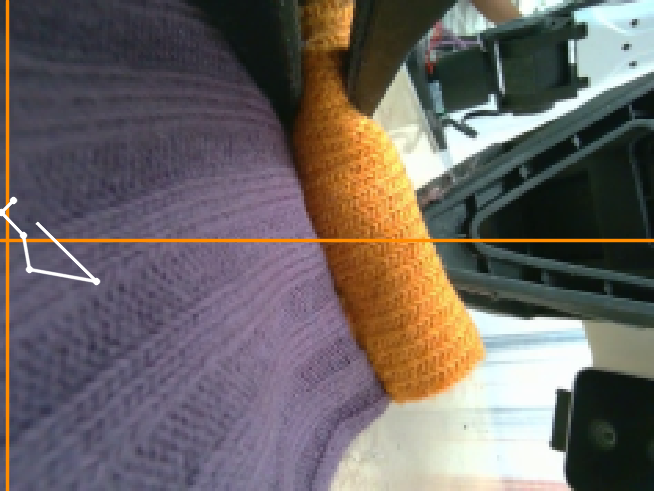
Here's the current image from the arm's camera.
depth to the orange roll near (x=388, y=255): 7.8 cm.
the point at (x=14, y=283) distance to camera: 3.7 cm.
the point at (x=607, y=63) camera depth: 37.5 cm.
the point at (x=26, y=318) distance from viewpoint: 3.7 cm.
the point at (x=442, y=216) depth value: 9.6 cm.
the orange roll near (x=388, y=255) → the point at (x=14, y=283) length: 5.8 cm.
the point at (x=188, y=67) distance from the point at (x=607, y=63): 44.6 cm.
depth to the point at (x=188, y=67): 6.3 cm.
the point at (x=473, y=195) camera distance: 9.8 cm.
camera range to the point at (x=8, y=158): 3.8 cm.
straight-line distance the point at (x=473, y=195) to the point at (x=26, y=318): 9.0 cm.
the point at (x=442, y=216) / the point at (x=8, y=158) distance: 8.1 cm.
